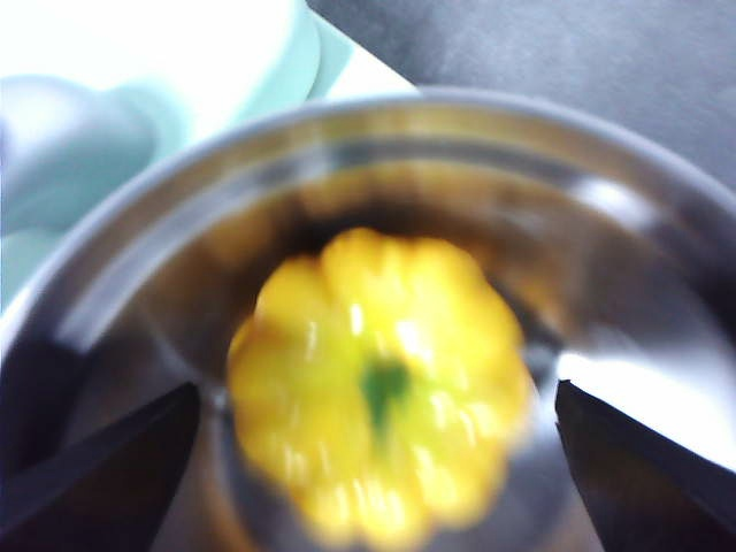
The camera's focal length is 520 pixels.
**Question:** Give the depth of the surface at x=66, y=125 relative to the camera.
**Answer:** 10.8 centimetres

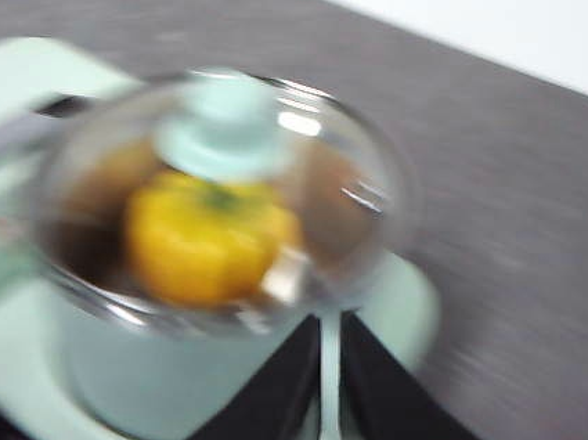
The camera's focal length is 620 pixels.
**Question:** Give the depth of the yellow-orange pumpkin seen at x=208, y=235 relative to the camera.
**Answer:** 29.5 centimetres

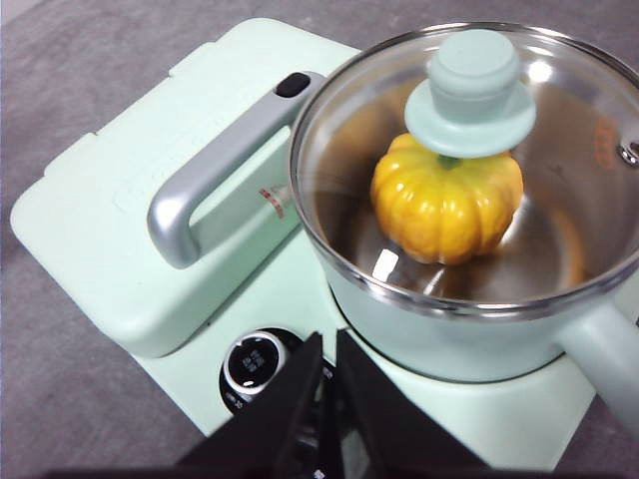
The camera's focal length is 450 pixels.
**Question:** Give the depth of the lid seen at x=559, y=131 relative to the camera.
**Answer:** 21.0 centimetres

